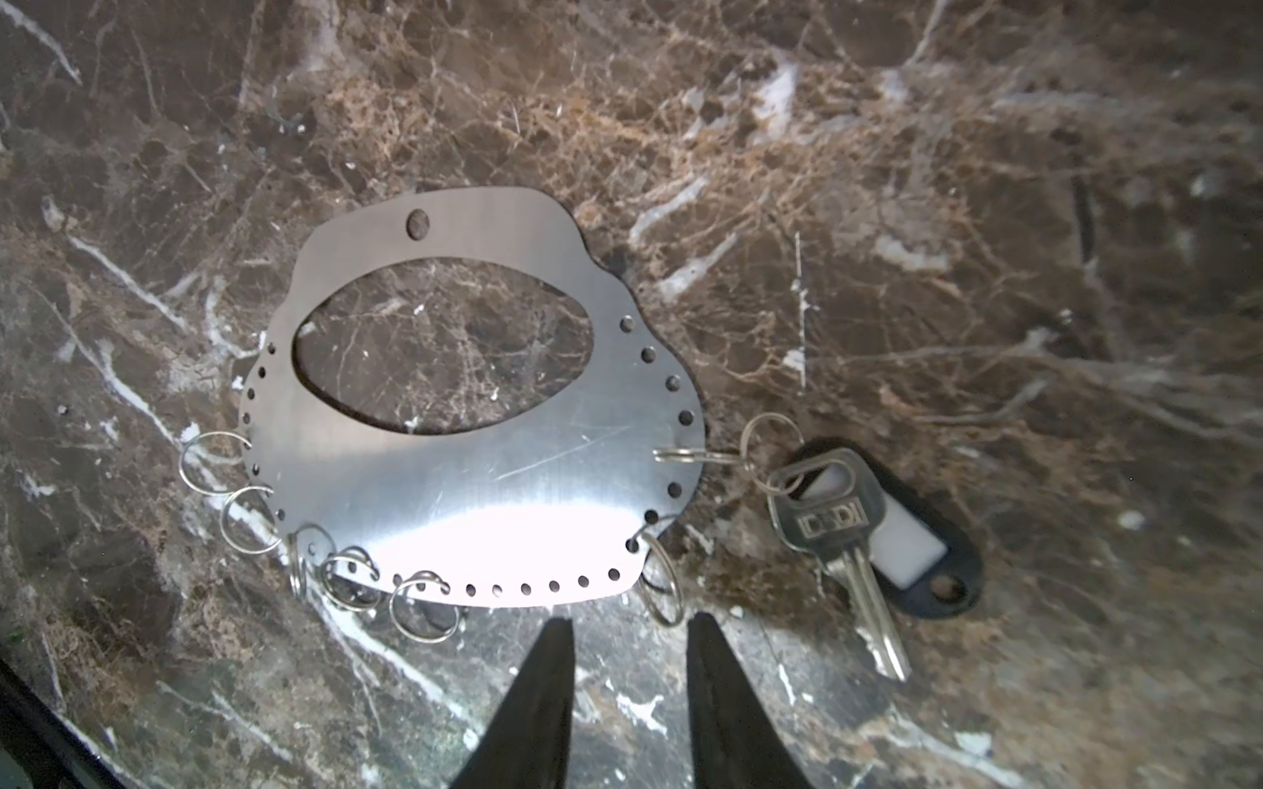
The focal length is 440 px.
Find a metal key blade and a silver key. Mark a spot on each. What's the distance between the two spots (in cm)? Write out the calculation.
Metal key blade: at (848, 568), depth ≈ 10.5 cm
Silver key: at (826, 519), depth ≈ 10.6 cm
Offset across the image ≈ 1.2 cm
Depth offset = 10.6 − 10.5 = 0.1 cm
Distance = √(offset across the image² + depth offset²) = √(1.2² + 0.1²) = 1.2 cm
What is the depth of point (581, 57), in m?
0.119
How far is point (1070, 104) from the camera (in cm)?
9.0
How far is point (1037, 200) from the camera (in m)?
0.092
